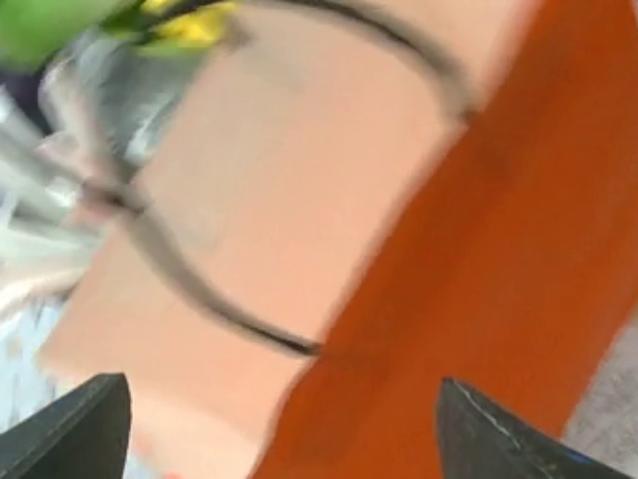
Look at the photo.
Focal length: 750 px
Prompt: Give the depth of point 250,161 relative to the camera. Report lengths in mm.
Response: 244 mm

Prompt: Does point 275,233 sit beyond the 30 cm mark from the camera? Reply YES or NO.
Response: NO

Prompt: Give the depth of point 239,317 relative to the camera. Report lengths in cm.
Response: 22.5 cm

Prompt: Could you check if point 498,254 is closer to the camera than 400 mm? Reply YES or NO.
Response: YES

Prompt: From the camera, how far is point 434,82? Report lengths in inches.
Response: 8.6 in

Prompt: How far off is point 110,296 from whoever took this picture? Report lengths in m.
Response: 0.260 m

